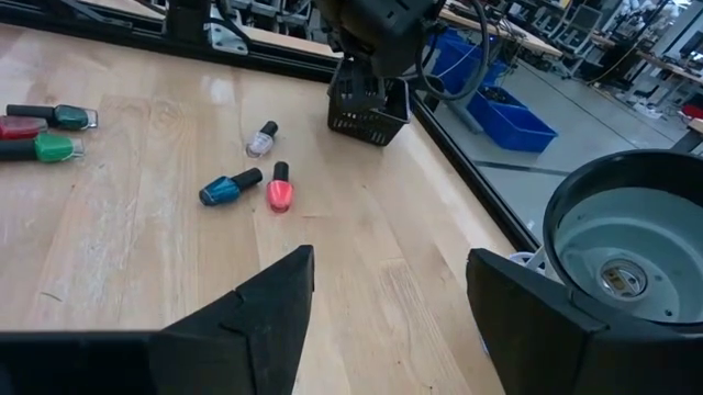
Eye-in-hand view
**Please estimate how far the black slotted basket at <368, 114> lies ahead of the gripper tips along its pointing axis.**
Approx. 14.4 inches.

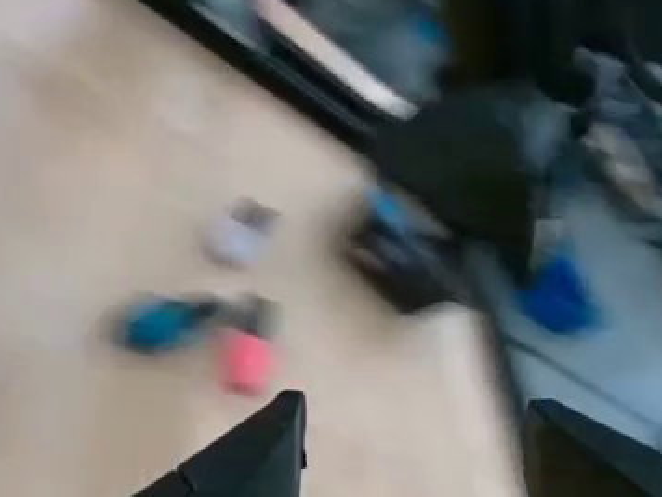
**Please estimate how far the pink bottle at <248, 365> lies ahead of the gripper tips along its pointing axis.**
Approx. 7.4 inches.

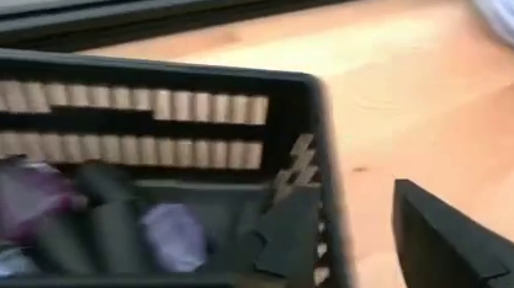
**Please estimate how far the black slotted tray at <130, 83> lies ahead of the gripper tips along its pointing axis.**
Approx. 1.4 inches.

